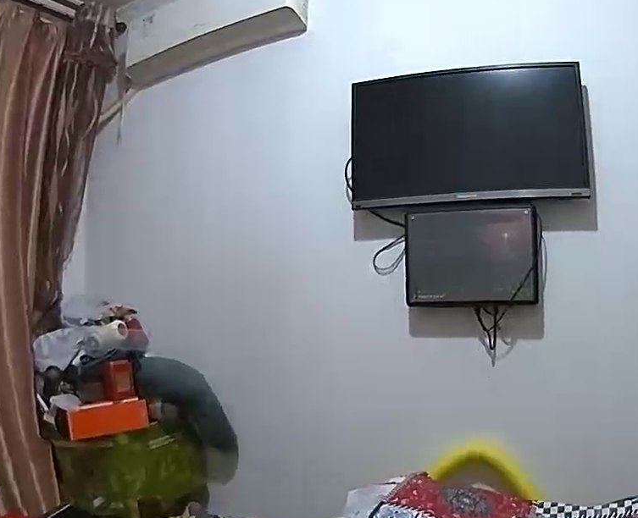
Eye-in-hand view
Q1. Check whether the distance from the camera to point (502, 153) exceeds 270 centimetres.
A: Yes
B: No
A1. B

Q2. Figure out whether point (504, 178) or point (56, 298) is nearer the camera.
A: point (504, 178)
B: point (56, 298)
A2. A

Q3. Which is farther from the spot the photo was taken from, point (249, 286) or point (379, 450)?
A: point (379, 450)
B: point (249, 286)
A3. B

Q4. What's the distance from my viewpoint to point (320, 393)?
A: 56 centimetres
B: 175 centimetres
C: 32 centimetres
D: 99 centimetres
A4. B

